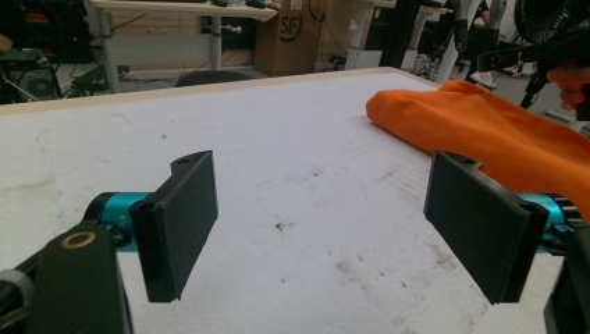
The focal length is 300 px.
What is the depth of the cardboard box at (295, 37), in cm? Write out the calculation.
Real size ≈ 55.0 cm
Edge pixels: (258, 34), (319, 40)
Apparent size = √((319 − 258)² + (40 − 34)²) = 61 px
Depth = focal length × real size / apparent size = 300 × 55.0 / 61 = 270.5 cm
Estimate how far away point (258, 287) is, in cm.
17.0
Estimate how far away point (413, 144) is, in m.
0.350
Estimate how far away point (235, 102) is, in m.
0.386
